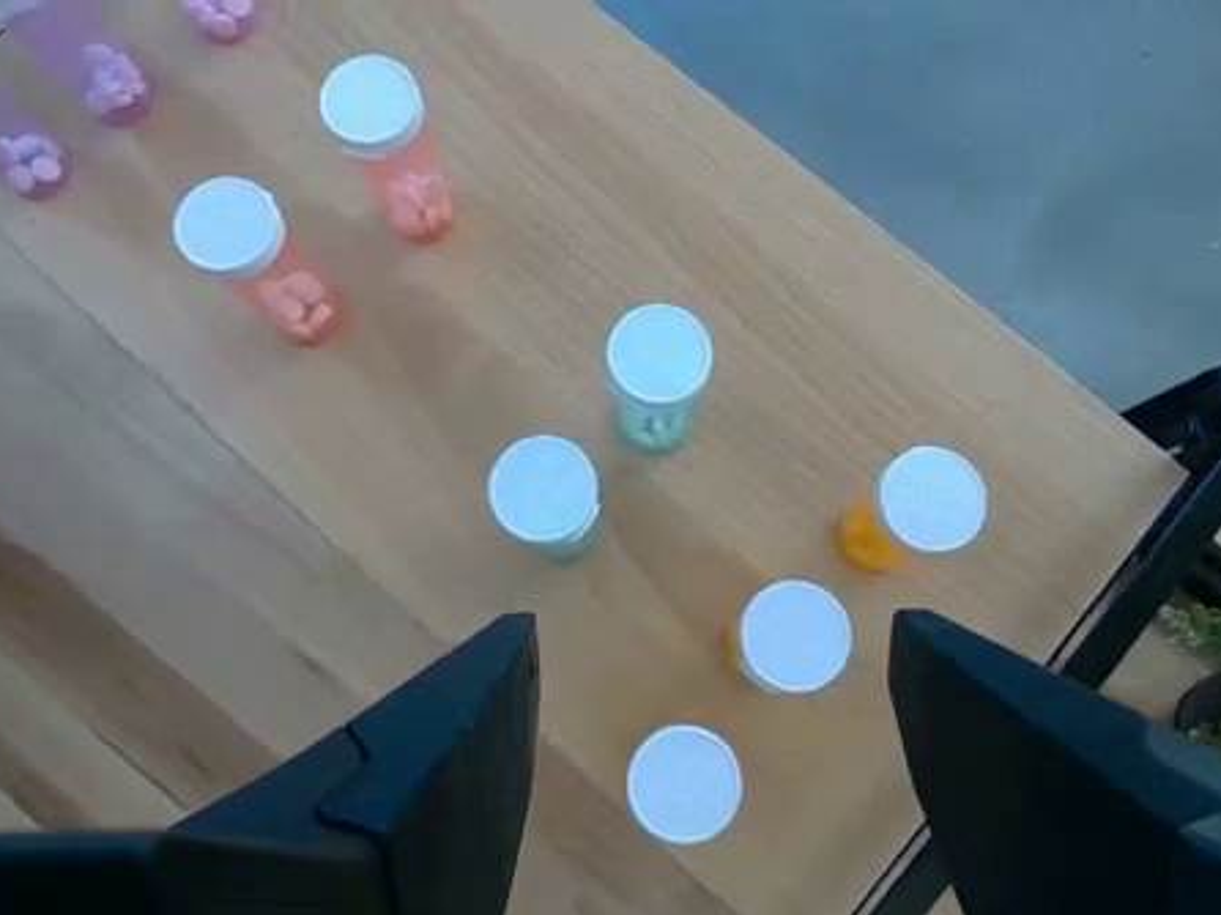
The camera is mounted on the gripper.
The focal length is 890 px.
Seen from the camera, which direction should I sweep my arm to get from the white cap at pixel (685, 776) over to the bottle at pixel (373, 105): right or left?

left

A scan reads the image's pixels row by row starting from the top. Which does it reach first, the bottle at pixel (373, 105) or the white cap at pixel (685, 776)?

the bottle

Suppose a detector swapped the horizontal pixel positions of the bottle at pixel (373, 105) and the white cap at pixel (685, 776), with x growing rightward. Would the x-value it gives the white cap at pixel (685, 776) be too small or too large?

too small

